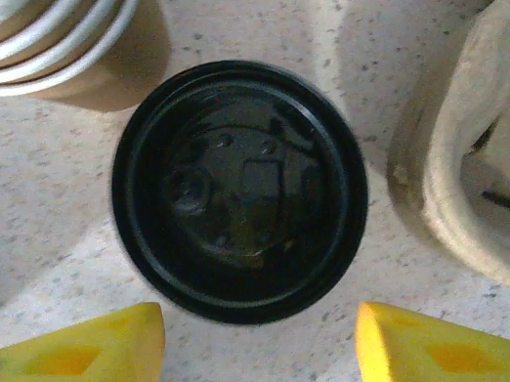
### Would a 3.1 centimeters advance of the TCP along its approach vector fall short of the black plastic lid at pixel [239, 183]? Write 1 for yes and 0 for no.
1

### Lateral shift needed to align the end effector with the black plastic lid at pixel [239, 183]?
0.7 centimeters left

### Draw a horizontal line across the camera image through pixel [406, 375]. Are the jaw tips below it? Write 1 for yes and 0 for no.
0

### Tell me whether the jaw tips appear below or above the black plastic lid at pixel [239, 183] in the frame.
below

